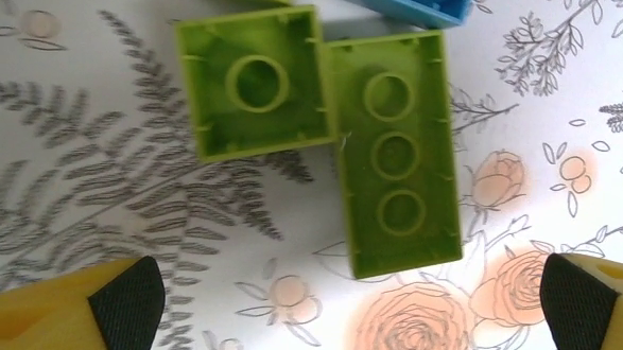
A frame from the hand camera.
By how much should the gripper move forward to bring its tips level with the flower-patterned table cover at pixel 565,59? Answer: 5.5 centimetres
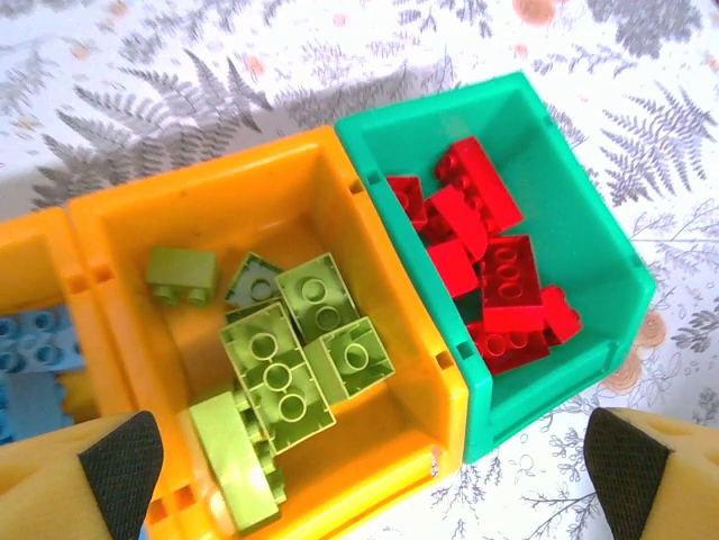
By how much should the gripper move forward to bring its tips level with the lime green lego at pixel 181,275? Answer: 12.5 centimetres
